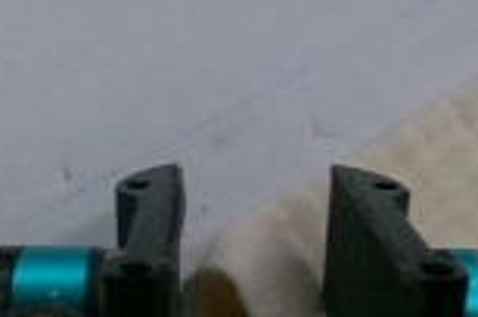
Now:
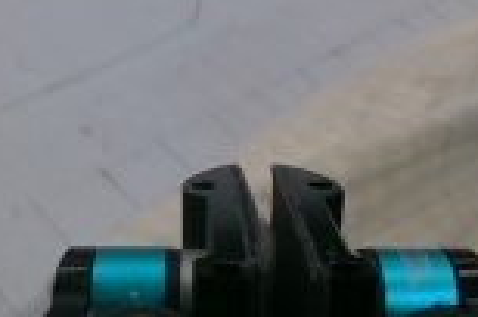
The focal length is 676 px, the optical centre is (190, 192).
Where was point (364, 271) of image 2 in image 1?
on the gripper
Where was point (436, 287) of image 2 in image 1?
on the gripper
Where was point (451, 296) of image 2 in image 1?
on the gripper
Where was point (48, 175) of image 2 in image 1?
out of view
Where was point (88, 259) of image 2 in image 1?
on the gripper
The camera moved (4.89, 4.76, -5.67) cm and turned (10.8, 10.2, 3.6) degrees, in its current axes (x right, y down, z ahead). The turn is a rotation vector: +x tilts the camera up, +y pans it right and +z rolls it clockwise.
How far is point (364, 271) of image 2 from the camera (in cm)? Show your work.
Match in image 1: it moves with the camera, so can't triangulate
Depth ~ 7.7 cm
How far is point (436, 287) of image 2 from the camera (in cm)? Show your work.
Match in image 1: it moves with the camera, so can't triangulate
Depth ~ 8.0 cm
